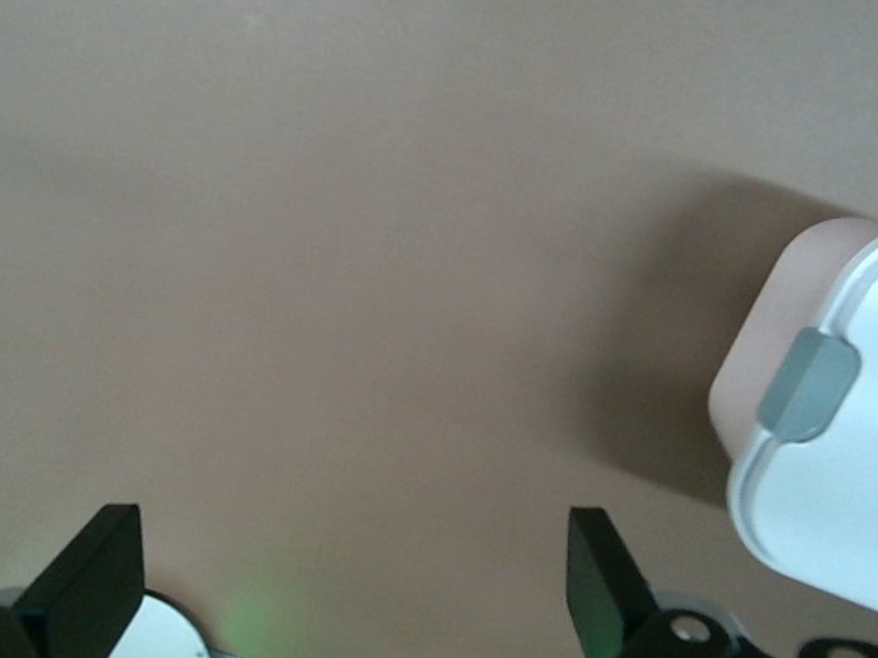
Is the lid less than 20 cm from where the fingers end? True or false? False
